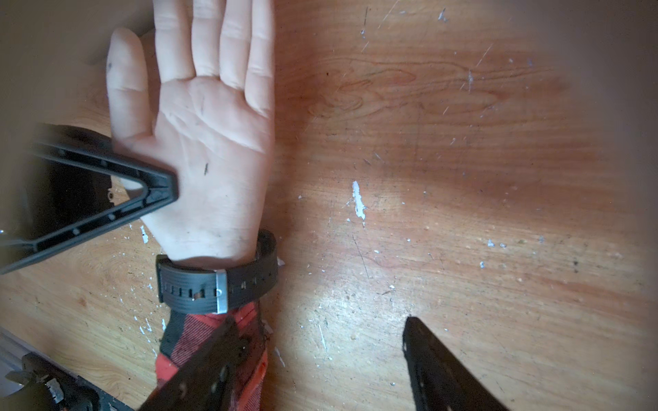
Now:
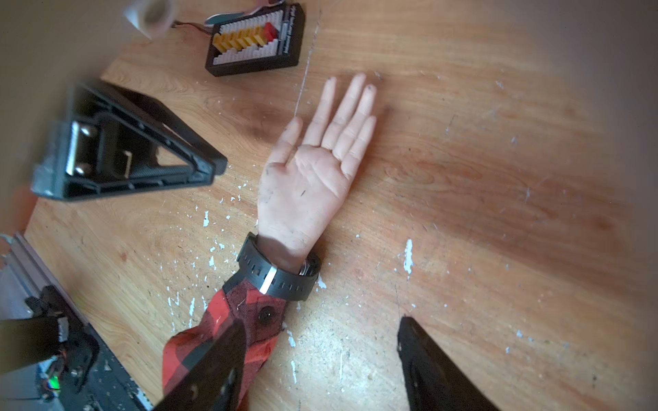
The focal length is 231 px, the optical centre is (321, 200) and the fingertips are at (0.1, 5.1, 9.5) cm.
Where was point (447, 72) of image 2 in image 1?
out of view
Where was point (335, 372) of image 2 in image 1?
[318, 343]
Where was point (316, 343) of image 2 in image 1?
[292, 322]
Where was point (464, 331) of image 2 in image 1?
[433, 260]
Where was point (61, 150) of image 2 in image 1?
out of view
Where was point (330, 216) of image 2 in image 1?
[264, 184]
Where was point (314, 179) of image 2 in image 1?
[213, 139]
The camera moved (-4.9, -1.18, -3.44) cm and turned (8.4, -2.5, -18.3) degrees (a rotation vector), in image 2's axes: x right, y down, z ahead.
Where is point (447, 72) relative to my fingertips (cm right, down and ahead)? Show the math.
In image 1: out of view, so can't triangulate
Depth by eye ≈ 22.3 cm
Right of the camera ≈ 12.1 cm
Down from the camera ≈ -11.6 cm
Offset = (right, down, depth) - fingertips = (12.1, -11.6, 22.3) - (0.1, 5.1, 9.5) = (12.0, -16.7, 12.8) cm
If I closed now, would that point be between the fingertips? no
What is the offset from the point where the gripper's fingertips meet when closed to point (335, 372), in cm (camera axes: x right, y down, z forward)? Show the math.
In image 1: (318, 343)
Lens distortion: small
Without the rotation = (318, 343) rotated by (-8.4, 2.5, 18.3) degrees = (273, 386)
Disparity in x = 273 - 335 = -62 px
Pixels from centre = 273 - 321 = -48 px
Depth = (focal length * move right - pixels from centre * move ahead) / disparity = (231 * (-4.9) - (-48) * (-3.44)) / (-62) = (-1131.9 - 165.12) / (-62) = -1297.02 / (-62) = 20.9 cm
Right of the camera ≈ 1.3 cm
Down from the camera ≈ 14.5 cm
Offset = (right, down, depth) - fingertips = (1.3, 14.5, 20.9) - (0.1, 5.1, 9.5) = (1.2, 9.4, 11.4) cm
If I closed now, would that point be between the fingertips? no
